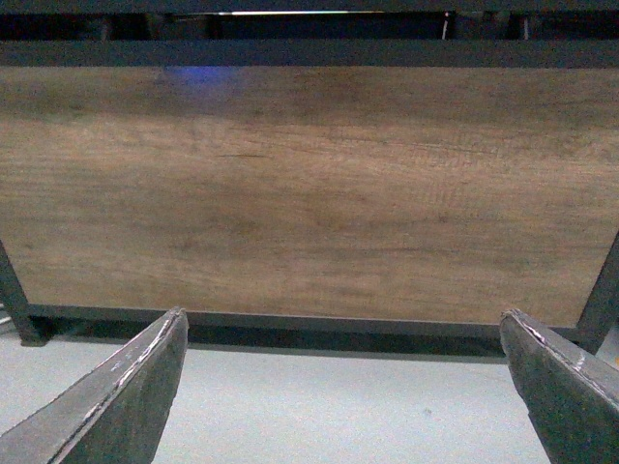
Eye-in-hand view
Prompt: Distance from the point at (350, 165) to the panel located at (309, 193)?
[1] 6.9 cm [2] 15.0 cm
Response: [1]

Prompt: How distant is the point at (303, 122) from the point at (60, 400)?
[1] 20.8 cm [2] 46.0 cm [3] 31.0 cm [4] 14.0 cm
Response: [2]

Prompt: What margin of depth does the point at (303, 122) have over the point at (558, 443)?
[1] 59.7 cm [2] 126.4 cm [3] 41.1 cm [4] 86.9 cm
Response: [3]

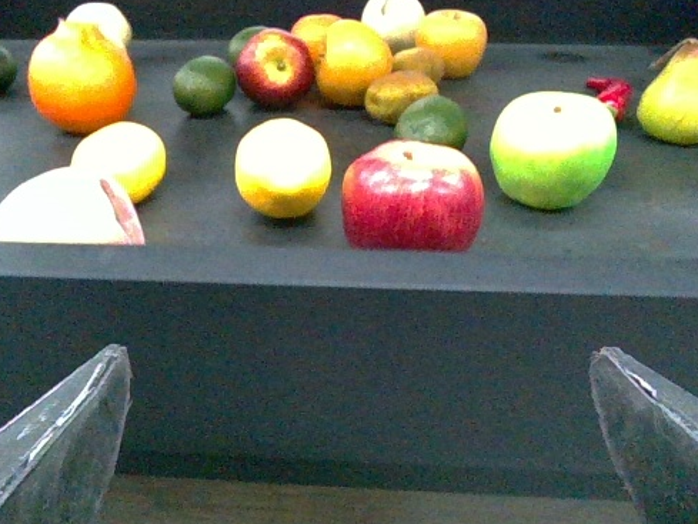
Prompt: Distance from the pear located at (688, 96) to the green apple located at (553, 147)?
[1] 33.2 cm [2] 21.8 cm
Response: [2]

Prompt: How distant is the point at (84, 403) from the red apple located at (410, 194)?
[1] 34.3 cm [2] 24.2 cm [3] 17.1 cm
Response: [2]

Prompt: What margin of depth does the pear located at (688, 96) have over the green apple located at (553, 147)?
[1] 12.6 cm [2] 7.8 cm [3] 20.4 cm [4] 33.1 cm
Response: [1]

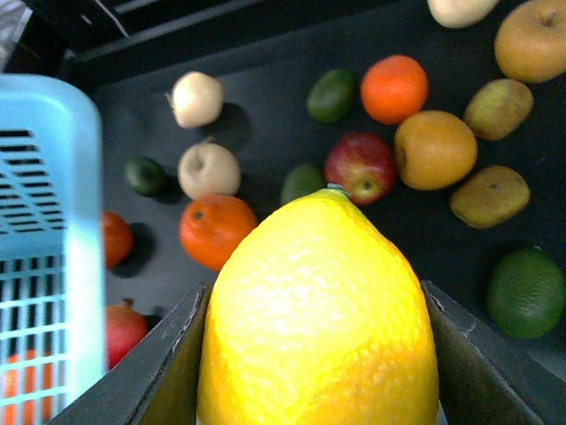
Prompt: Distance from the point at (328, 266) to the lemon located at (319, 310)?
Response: 1.0 cm

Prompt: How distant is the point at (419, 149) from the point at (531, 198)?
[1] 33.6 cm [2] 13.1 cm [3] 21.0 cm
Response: [2]

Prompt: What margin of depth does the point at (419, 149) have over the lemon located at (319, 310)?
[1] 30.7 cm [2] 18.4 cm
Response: [1]

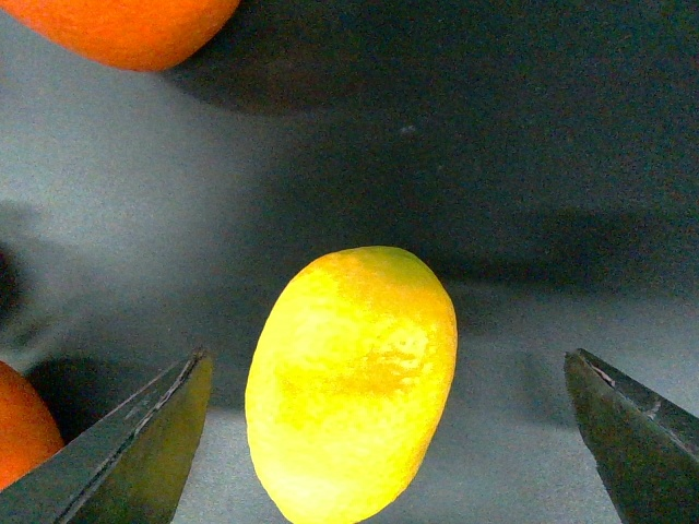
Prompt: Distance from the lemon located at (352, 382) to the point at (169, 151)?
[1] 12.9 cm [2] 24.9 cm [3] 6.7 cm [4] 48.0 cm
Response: [1]

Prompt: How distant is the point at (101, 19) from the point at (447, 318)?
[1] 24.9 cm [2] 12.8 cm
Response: [2]

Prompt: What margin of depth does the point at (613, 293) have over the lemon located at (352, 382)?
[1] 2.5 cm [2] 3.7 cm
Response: [2]

